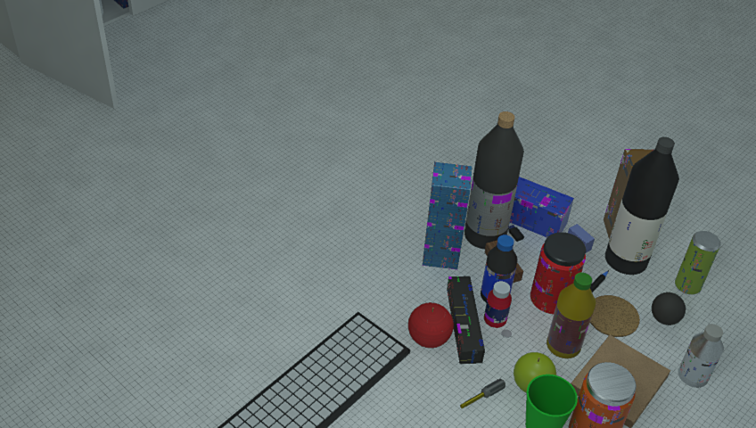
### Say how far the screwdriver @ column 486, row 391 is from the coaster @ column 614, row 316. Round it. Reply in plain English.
I get 0.3 meters.

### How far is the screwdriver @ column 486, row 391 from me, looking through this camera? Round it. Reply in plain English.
Close to 1.7 meters.

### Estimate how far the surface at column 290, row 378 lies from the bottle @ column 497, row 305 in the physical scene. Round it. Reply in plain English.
About 0.4 meters.

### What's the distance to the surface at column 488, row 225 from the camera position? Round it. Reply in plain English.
It's roughly 1.9 meters from the lens.

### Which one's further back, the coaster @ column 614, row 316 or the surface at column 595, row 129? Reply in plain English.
My answer is the surface at column 595, row 129.

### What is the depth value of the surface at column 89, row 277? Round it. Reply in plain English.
Maybe 1.8 meters.

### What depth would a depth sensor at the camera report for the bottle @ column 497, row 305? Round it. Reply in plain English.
I'd estimate 1.7 meters.

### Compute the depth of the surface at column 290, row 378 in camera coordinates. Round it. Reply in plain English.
About 1.7 meters from the camera.

